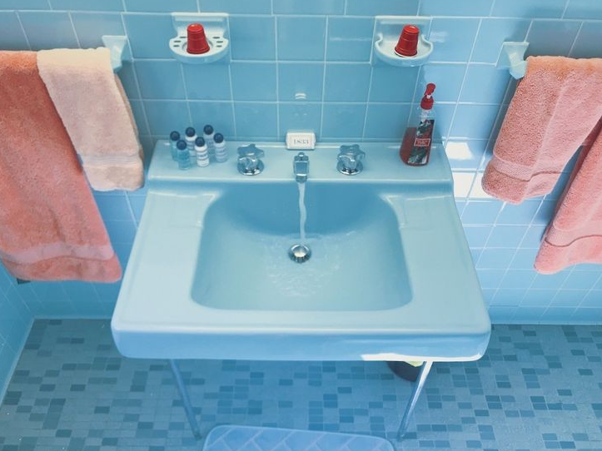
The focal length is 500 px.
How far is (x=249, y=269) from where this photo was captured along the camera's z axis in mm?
1285

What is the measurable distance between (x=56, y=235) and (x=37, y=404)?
2.46 feet

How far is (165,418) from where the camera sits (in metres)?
1.75

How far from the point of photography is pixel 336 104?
1229 mm

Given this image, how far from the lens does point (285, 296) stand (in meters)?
1.25

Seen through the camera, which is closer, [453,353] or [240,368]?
[453,353]

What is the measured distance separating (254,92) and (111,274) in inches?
28.8

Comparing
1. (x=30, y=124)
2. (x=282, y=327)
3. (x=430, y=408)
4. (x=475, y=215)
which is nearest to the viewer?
(x=282, y=327)

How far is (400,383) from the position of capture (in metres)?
1.84

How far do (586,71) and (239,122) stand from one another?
0.79m

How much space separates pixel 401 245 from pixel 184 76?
0.64 meters

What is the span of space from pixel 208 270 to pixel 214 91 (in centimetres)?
42

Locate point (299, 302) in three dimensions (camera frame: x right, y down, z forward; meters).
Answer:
(0.00, 0.19, 1.24)

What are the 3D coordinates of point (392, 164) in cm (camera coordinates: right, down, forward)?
(23, -16, 129)

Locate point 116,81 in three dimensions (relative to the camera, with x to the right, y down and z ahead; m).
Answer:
(-0.41, -0.32, 1.11)

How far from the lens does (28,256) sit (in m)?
1.45

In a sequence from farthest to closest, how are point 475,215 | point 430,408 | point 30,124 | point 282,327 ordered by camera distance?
point 430,408
point 475,215
point 30,124
point 282,327

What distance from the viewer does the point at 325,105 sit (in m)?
1.23

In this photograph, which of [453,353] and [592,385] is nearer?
[453,353]

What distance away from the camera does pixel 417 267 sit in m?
1.10

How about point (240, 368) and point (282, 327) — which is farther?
point (240, 368)

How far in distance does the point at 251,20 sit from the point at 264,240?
560mm

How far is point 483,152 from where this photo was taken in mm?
1341
